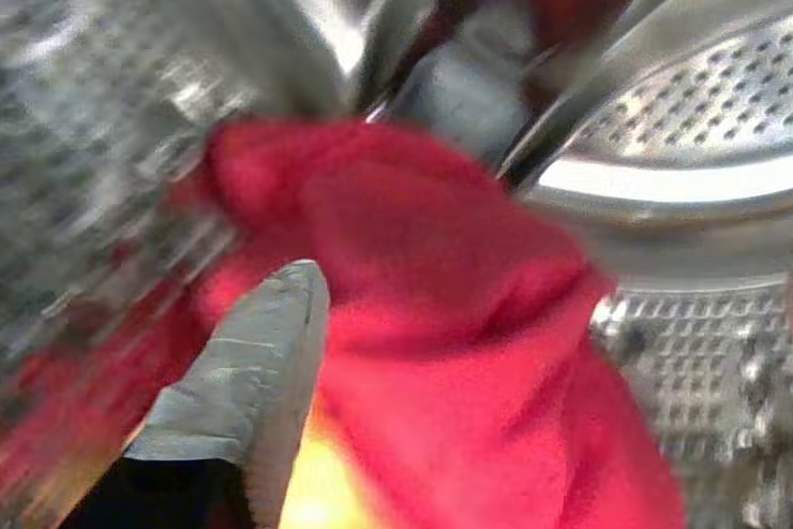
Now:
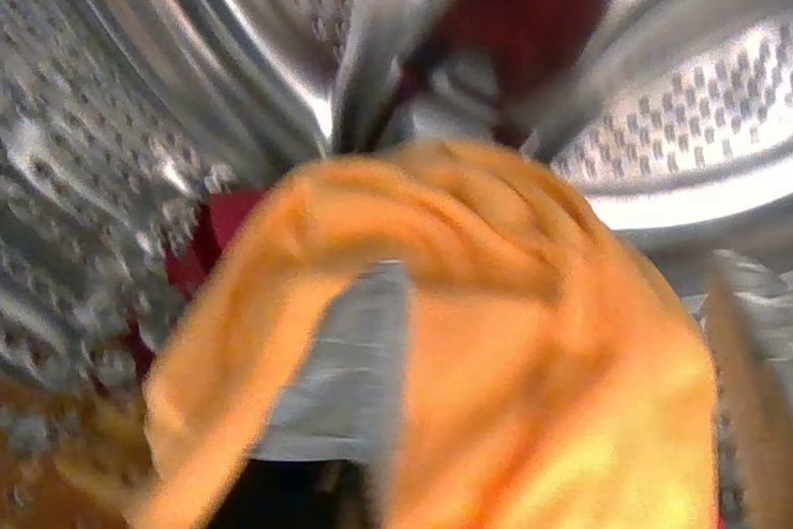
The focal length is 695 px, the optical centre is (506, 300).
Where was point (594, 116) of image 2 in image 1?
[626, 85]
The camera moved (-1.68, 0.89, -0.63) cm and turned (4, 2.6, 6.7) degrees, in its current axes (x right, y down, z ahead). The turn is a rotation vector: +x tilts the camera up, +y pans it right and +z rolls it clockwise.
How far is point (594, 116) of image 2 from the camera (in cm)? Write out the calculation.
Same point in image 1: (626, 85)
Lens distortion: small
Without the rotation = (626, 85) rotated by (-4, -2.6, -6.7) degrees = (569, 128)
Shift in x = 569 − 594 = -25 px
Pixels from centre = 569 − 506 = 63 px
Depth = (focal length × move right − pixels from centre × move ahead) / shift = (695 × (-1.68) − 63 × (-0.63)) / (-25) = (-1167.6 − (-39.69)) / (-25) = -1127.91 / (-25) = 45.1 cm
